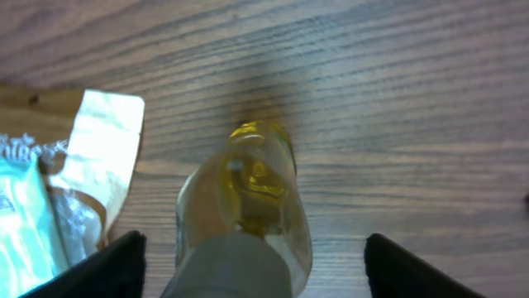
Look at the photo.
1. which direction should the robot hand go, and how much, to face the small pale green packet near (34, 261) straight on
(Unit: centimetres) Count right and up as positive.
[-15.8, -7.8]
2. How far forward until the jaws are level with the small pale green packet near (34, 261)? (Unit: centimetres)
6.2
